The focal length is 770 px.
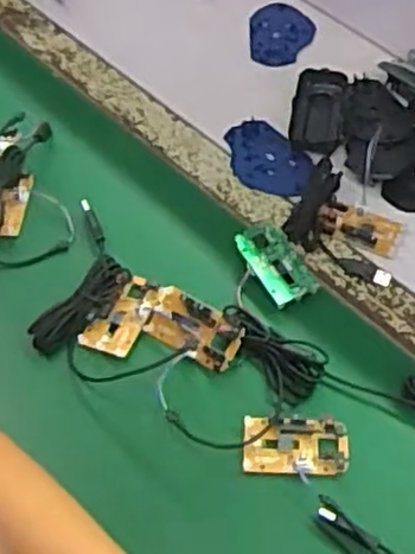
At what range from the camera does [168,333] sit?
644mm

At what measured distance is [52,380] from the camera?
641 mm

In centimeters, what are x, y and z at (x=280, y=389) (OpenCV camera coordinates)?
(5.8, 9.0, 61.1)

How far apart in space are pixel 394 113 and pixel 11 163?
0.396 m

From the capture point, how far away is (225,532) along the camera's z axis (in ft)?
1.841

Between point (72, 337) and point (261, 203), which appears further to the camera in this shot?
point (261, 203)

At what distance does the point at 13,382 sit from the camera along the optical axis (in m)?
0.651

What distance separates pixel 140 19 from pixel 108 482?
58.1 cm

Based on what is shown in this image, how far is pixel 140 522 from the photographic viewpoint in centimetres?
58.7

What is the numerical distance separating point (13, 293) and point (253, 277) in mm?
212

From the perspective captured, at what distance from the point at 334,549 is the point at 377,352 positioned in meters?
0.168

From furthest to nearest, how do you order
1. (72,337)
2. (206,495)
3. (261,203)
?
(261,203), (72,337), (206,495)

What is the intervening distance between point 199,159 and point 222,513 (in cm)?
35.9

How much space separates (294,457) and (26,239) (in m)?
0.328

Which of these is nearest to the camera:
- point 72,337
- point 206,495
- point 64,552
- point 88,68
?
point 64,552

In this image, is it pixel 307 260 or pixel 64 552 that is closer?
pixel 64 552

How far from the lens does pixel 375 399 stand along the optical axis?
60.7 centimetres

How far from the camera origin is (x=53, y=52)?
2.926 ft

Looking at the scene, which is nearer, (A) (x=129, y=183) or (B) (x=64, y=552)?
(B) (x=64, y=552)

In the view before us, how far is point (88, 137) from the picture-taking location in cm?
81.2

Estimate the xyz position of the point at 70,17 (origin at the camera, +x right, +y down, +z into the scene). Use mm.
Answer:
(-166, -315, 961)

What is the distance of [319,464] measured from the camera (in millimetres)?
570

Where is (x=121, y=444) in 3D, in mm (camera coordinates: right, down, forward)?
(-68, 133, 612)
